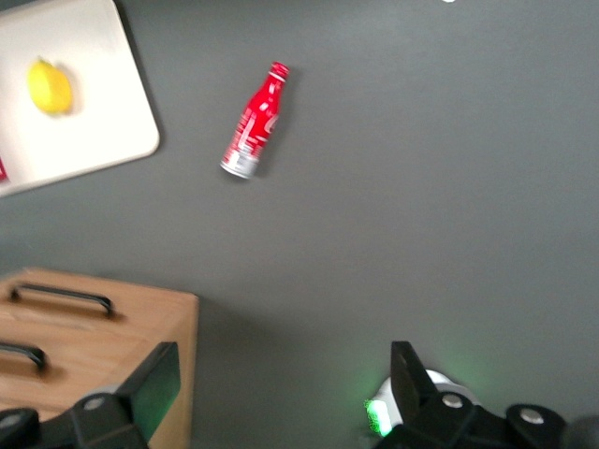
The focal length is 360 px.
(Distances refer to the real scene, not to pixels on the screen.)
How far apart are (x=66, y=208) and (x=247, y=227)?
338mm

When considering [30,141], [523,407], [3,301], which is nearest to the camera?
[523,407]

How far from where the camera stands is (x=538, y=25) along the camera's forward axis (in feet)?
1.864

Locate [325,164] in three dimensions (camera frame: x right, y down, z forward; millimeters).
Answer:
(37, -106, 630)

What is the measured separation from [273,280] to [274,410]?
11.50 inches

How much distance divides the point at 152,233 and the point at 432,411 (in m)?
0.658

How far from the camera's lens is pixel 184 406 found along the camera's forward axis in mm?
716

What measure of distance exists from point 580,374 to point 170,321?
0.790 metres

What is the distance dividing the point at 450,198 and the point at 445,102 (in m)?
0.165

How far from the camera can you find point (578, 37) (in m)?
0.571

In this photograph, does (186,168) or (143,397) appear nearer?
(143,397)

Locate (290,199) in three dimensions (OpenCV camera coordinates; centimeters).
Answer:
(-2.4, -4.5, 64.6)

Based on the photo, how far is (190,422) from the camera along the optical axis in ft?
2.506

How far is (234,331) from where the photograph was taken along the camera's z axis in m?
0.711

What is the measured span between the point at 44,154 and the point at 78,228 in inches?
5.61

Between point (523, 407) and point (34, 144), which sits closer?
point (523, 407)

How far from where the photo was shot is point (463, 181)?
629 millimetres

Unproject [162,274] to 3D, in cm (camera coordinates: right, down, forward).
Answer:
(-27.0, 9.5, 68.8)

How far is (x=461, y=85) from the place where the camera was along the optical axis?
592 millimetres

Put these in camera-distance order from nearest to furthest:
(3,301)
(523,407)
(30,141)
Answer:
(523,407) < (3,301) < (30,141)

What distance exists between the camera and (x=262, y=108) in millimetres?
568

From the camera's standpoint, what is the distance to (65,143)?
2.072ft
